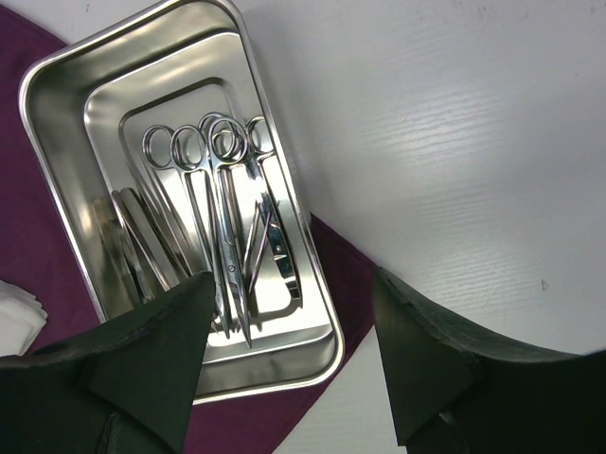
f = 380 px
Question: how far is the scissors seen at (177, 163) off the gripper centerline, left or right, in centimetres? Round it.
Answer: left by 8

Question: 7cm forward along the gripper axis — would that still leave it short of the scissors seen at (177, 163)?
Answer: Yes.

